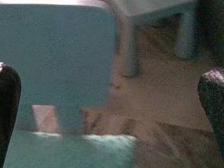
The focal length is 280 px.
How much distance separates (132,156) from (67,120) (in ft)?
0.452

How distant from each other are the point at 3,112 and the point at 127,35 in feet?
3.224

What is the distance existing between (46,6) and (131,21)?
0.634m

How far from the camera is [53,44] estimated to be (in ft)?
1.389

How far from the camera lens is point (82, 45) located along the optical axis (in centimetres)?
42.1

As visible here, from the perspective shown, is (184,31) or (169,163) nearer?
(169,163)

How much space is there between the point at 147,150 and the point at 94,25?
0.670 m

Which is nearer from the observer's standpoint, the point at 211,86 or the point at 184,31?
the point at 211,86

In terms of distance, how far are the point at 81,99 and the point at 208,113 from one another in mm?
397

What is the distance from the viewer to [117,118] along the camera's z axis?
3.455 feet

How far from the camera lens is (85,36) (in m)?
0.411

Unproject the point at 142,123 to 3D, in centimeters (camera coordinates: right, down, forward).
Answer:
(10.7, 14.2, 104.1)

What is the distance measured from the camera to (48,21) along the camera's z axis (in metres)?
0.401

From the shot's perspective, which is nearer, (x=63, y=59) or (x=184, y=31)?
(x=63, y=59)

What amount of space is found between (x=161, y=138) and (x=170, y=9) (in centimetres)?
45.8

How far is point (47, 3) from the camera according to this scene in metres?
0.388

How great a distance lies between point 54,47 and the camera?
16.80 inches

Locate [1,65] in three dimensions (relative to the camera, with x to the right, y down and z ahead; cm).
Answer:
(-3.9, -0.6, 9.5)

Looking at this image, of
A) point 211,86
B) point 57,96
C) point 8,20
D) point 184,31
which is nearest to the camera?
point 211,86

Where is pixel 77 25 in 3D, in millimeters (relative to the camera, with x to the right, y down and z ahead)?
(-50, -86, 401)

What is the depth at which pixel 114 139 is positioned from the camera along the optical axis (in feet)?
1.648

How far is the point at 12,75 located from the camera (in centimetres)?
9.3

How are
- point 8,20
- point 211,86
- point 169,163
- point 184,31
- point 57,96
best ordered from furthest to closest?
point 184,31 > point 169,163 > point 57,96 > point 8,20 > point 211,86
